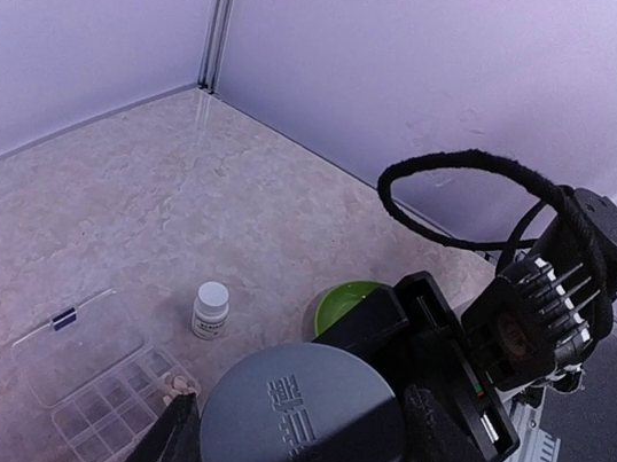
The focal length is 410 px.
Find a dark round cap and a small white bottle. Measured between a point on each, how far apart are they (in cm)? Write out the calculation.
Dark round cap: pixel (301, 415), depth ~ 8.2 cm
Small white bottle: pixel (211, 300), depth ~ 35.8 cm
Difference in the image plane ~ 8.6 cm
Depth difference = 35.8 - 8.2 = 27.6 cm
Total distance = sqrt(difference in the image plane**2 + depth difference**2) = sqrt(8.6**2 + 27.6**2) = 28.9 cm
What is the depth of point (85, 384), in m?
0.31
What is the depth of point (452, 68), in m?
0.59
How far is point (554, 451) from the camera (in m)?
0.36
